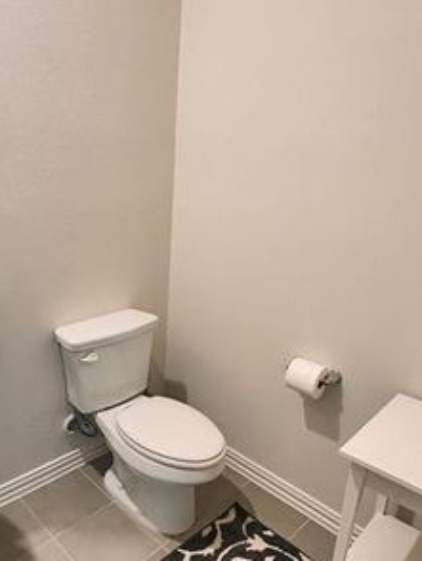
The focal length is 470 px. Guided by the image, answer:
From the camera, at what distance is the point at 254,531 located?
1.80 meters

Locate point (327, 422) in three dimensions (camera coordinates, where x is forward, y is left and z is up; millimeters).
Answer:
(1821, -416, -532)

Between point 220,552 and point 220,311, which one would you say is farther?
point 220,311

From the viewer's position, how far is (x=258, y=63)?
68.8 inches

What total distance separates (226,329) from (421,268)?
0.80 m

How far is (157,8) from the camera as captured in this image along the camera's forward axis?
6.00 feet

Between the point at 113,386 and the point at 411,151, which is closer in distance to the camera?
the point at 411,151

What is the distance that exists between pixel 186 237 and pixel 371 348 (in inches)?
34.7

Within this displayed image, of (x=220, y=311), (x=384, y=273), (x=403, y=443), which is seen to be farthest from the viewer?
(x=220, y=311)

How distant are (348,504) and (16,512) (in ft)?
4.04

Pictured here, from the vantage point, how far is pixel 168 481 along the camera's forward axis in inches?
62.2

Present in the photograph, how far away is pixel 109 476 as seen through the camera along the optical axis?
1.95 meters

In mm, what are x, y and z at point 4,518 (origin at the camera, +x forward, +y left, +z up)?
(1691, 798, -917)

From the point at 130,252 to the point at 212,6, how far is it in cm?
99

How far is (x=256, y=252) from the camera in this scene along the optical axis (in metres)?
1.89

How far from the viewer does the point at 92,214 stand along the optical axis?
71.0 inches

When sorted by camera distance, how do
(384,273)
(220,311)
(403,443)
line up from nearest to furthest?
(403,443), (384,273), (220,311)

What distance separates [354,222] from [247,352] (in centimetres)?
68

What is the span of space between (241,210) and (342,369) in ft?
2.29

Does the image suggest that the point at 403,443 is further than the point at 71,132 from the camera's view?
No

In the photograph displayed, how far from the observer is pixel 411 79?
4.81ft

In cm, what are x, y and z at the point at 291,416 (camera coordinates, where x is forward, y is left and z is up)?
(191, -30, -54)

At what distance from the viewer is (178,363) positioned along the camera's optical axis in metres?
2.26
